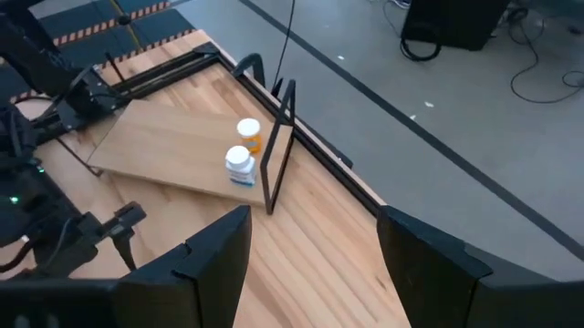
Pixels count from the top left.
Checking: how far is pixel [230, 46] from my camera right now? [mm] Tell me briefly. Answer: The z-distance from the camera to pixel [230, 46] is 2326 mm.
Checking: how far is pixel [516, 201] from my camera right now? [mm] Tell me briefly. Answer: The z-distance from the camera to pixel [516, 201] is 1554 mm.
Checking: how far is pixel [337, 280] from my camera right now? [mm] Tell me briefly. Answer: The z-distance from the camera to pixel [337, 280] is 529 mm.
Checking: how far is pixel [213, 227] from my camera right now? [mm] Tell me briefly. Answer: The z-distance from the camera to pixel [213, 227] is 85 mm.
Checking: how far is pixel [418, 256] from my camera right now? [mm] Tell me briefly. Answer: The z-distance from the camera to pixel [418, 256] is 79 mm.
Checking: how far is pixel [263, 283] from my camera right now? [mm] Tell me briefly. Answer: The z-distance from the camera to pixel [263, 283] is 527 mm.
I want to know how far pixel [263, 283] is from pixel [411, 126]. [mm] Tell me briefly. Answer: A straight line from pixel [263, 283] to pixel [411, 126] would be 1613 mm long.
